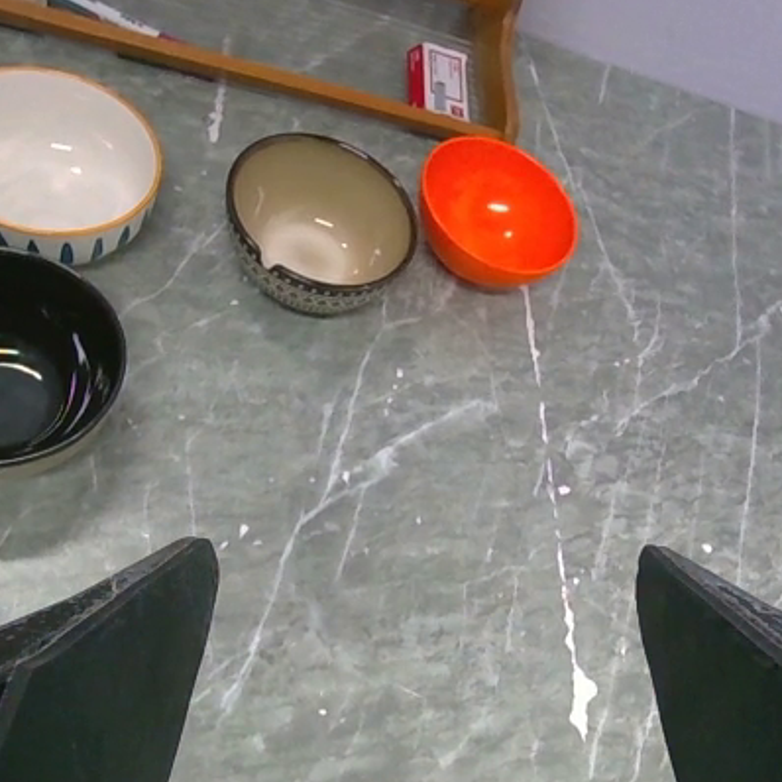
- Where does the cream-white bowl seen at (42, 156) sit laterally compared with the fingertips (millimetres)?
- 224 mm to the left
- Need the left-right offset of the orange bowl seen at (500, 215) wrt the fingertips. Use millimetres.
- 43 mm to the right
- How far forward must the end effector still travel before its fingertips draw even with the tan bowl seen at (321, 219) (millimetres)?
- Approx. 348 mm
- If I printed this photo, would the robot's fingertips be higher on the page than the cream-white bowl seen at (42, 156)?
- No
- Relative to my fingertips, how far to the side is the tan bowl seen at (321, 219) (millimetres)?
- 74 mm to the left
